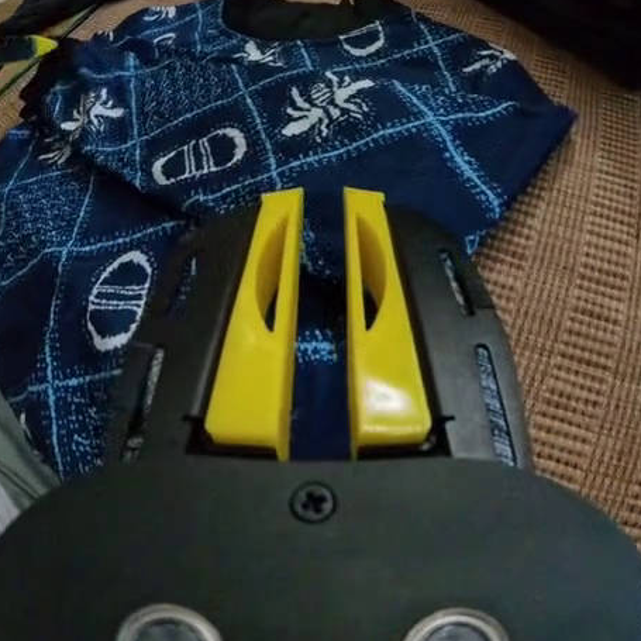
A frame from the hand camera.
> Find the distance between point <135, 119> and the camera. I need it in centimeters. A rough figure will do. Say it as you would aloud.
Thirty centimetres
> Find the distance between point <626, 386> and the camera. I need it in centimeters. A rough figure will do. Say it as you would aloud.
Eighteen centimetres
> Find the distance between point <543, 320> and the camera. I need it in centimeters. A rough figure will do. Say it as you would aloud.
Twenty centimetres
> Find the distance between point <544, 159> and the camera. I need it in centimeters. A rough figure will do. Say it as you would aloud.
Twenty-two centimetres
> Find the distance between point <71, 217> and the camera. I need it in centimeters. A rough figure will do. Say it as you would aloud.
Twenty-nine centimetres
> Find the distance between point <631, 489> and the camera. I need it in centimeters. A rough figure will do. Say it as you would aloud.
Sixteen centimetres
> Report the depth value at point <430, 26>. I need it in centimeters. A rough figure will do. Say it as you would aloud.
Twenty-eight centimetres
